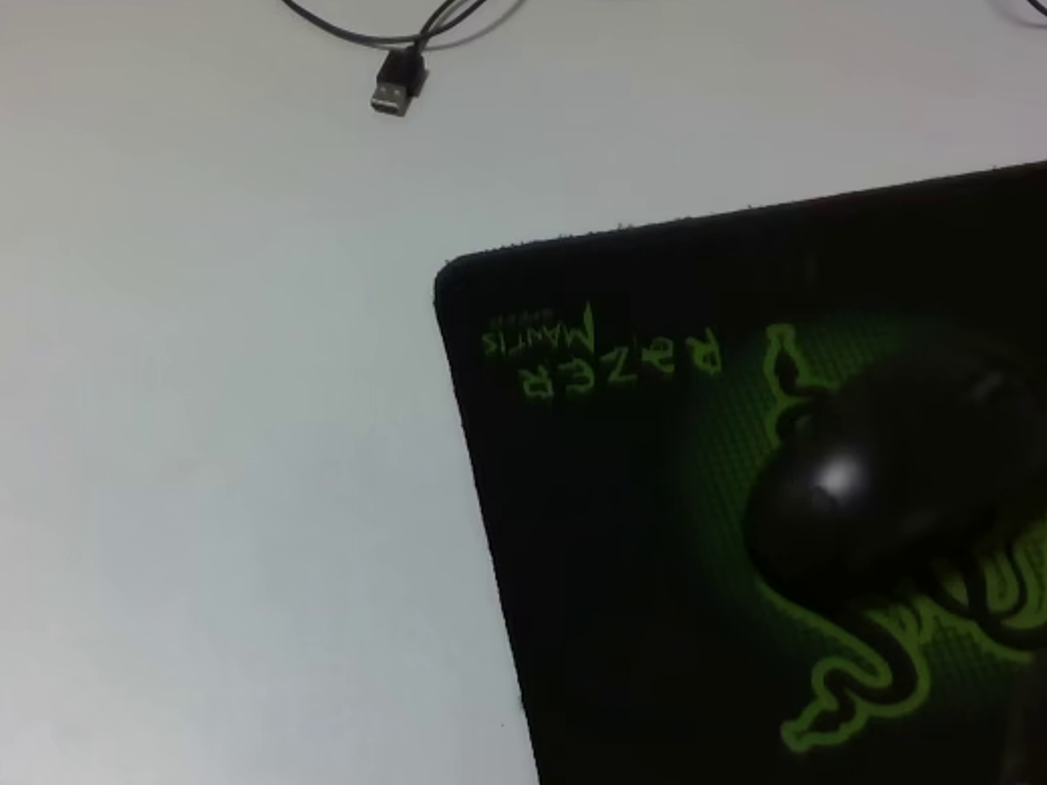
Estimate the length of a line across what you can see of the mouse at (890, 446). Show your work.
Real size ≈ 6.0 cm
Endpoints: (852, 376), (948, 551)
Size in the image = √((948 − 852)² + (551 − 376)²) = 200 px
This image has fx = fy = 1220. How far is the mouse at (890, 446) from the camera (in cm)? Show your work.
Depth = focal length × real size / size in the image = 1220 × 6.0 / 200 = 36.6 cm
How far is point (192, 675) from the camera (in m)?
0.372
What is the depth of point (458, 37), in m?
0.514
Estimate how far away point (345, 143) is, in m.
0.483
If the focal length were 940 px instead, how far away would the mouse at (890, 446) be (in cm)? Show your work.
Depth = focal length × real size / size in the image = 940 × 6.0 / 200 = 28.2 cm
